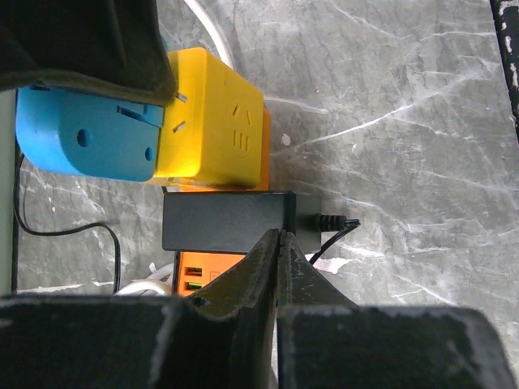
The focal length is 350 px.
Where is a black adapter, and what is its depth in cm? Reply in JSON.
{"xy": [216, 222], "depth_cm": 16.5}
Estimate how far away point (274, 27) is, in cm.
24.6
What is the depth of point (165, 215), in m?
0.18
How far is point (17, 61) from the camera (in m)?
0.07
